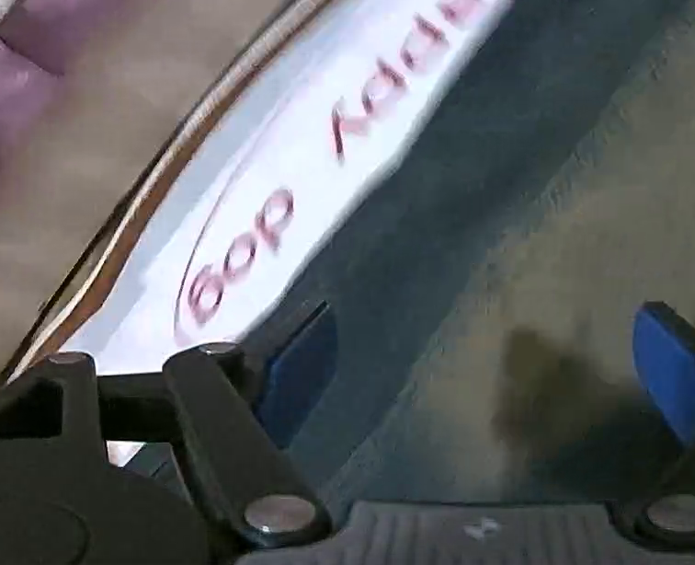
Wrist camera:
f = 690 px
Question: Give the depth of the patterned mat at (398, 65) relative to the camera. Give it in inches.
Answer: approx. 12.3 inches

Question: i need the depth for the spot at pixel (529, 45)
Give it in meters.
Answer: approx. 0.256 meters

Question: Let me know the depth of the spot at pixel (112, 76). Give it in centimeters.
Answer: approx. 35.3 centimeters

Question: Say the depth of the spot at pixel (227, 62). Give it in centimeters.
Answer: approx. 38.3 centimeters

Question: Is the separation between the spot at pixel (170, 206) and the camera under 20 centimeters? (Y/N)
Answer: N

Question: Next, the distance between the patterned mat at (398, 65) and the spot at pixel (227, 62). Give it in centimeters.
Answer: approx. 12.1 centimeters

